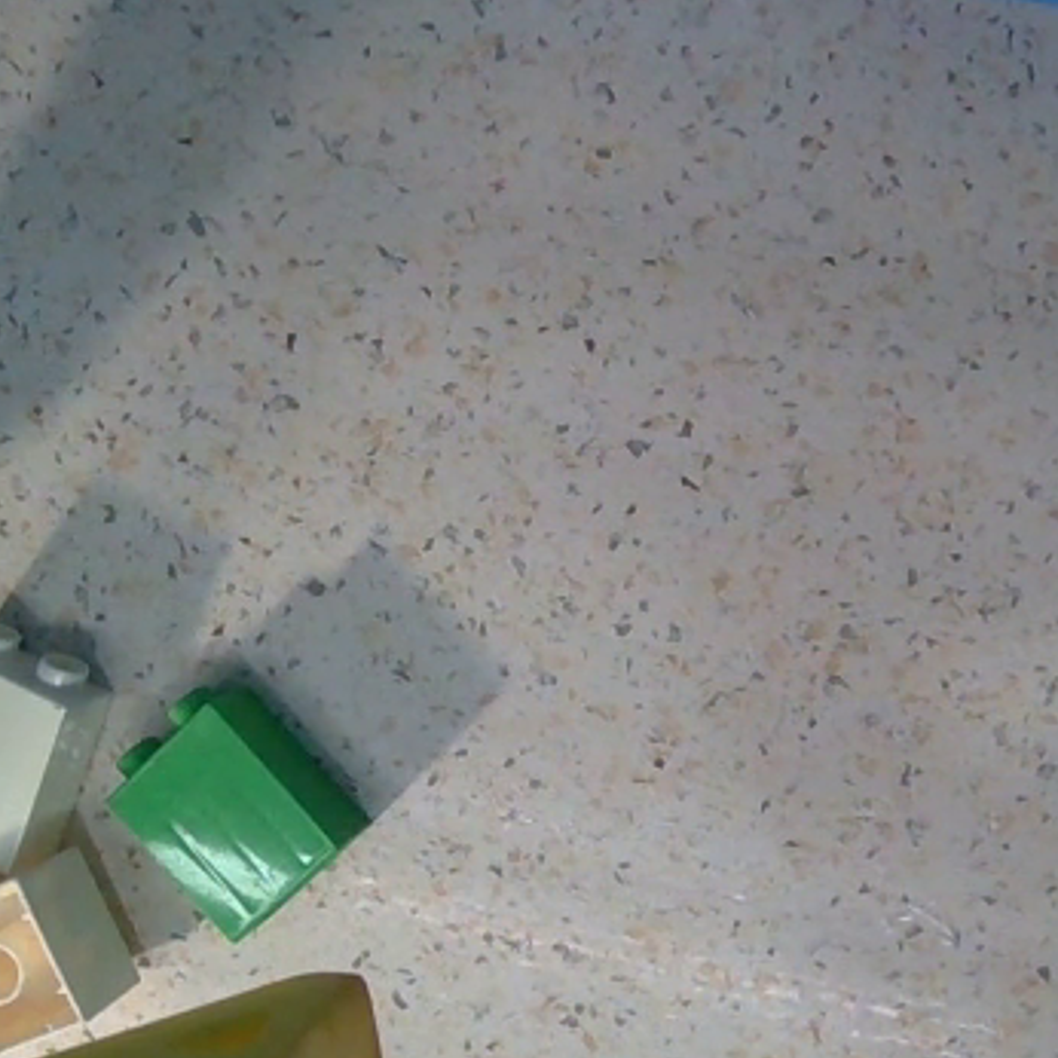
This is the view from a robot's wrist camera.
**Turn this picture through a full turn: is the upright cream brick at pixel column 1, row 747 then on the left or right of it?
1: left
2: right**
1

**In the image, which direction should the loose green brick at pixel column 240, row 808 be nudged to increase its distance from the upright cream brick at pixel column 1, row 747, left or right?
1: right
2: left**
1

